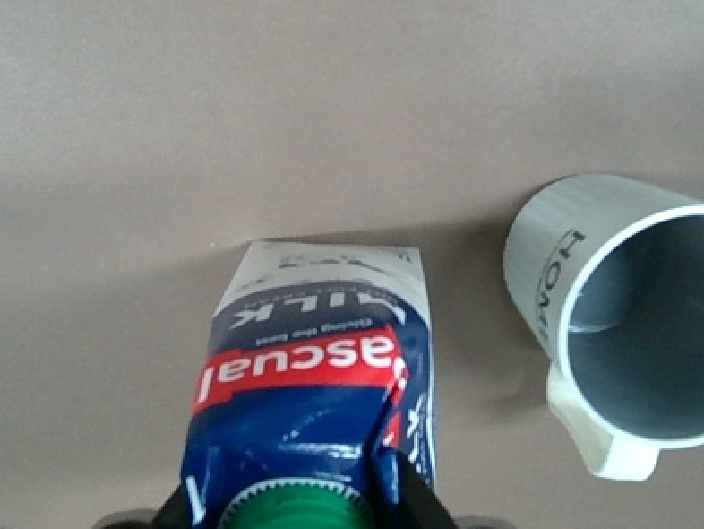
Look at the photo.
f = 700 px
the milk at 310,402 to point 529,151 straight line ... 0.202m.
